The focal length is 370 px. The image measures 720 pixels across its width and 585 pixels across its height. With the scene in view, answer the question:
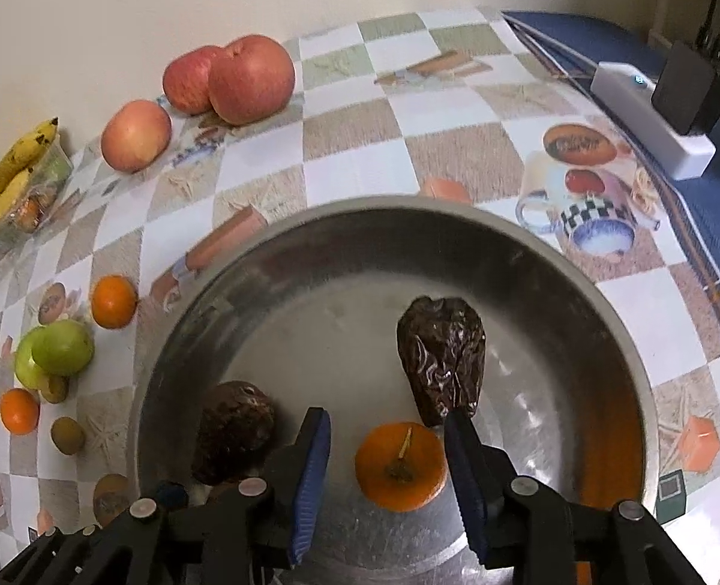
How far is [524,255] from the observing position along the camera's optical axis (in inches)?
5.92

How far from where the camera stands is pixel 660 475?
0.114 meters

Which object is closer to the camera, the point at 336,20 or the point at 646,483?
the point at 646,483

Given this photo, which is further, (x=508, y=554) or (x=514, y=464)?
(x=514, y=464)

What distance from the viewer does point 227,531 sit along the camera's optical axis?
6.1 centimetres

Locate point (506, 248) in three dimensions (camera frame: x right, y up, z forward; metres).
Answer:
(0.065, 0.021, 0.155)

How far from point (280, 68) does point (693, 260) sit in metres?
0.323

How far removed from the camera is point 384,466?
122 millimetres

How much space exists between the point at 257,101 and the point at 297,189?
0.105 meters

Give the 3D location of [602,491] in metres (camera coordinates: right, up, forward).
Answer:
(0.101, -0.082, 0.113)

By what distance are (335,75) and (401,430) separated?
0.310 m

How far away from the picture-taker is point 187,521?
2.64 inches

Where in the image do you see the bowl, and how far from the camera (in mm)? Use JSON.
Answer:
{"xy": [614, 332], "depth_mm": 122}

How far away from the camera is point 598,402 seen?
0.127m

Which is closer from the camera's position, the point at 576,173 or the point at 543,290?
the point at 543,290

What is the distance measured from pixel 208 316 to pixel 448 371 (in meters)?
0.121

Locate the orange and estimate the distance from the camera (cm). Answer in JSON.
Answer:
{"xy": [400, 476], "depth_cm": 11.9}

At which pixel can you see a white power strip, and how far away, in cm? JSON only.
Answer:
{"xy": [650, 121], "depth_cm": 18.6}

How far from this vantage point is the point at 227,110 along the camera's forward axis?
0.263 metres

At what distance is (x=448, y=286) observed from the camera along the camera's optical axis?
177 mm
